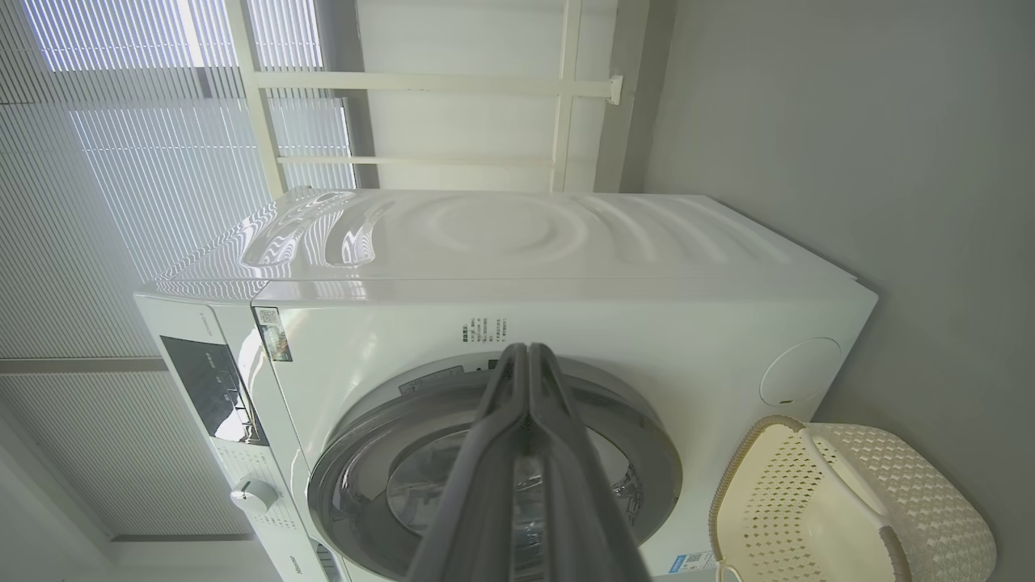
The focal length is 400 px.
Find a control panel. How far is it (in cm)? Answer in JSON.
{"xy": [215, 389], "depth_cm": 44.8}
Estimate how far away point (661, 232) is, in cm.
61.4
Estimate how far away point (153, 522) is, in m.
2.20
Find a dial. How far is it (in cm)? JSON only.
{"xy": [251, 495], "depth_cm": 52.0}
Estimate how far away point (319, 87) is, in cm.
114.8
